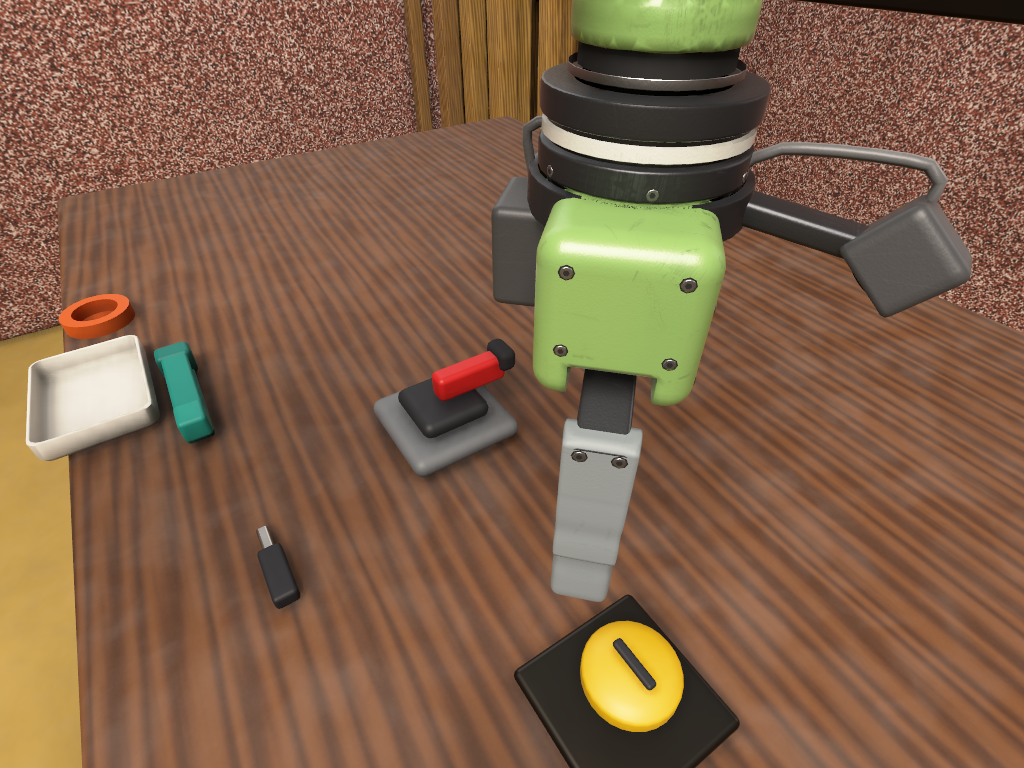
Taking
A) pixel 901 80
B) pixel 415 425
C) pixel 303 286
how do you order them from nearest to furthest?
pixel 415 425 → pixel 303 286 → pixel 901 80

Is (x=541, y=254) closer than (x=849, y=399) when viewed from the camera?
Yes

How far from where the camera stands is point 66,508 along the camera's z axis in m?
1.320

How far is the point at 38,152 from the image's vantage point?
163.7cm

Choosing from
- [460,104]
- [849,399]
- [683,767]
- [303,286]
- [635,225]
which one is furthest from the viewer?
[460,104]

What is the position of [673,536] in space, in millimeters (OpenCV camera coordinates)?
(114, 108, 390)

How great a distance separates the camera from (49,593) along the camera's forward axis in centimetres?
115.3

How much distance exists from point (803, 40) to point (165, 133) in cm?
201.3

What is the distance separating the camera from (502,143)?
106.9 cm

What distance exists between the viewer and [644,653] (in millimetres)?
283

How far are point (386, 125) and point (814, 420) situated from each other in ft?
6.905

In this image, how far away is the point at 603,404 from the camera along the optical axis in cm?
17.1

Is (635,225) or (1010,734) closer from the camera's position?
(635,225)

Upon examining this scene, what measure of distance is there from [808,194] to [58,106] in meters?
2.314

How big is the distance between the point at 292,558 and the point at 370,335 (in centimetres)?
26.4

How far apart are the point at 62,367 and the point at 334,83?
180.0 cm

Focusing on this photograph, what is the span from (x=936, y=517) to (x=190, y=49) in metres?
2.158

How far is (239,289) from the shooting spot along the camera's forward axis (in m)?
0.653

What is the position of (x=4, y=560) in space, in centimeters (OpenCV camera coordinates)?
(-111.8, 38.9, 121.3)

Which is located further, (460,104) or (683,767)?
(460,104)

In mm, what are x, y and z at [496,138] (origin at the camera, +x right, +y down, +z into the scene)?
(-31, -488, 1094)

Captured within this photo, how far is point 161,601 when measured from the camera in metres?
0.355

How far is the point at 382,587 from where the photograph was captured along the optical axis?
362mm
